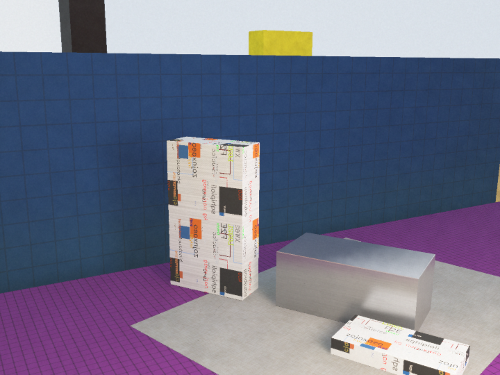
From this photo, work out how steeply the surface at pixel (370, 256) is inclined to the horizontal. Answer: about 0 deg
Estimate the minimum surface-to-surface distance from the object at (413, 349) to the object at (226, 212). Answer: about 18.9 centimetres
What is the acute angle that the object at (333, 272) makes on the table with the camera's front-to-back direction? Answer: about 60 deg
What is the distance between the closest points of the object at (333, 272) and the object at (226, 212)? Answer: about 5.5 centimetres
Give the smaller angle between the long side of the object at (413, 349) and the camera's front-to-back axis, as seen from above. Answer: about 57 deg
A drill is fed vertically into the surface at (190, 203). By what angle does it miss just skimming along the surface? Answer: about 0 deg
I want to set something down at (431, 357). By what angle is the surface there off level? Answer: about 0 deg
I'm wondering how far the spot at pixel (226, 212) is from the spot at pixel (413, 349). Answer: about 34.0 centimetres
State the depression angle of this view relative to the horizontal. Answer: about 13 deg
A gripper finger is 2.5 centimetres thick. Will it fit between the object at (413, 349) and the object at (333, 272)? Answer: no
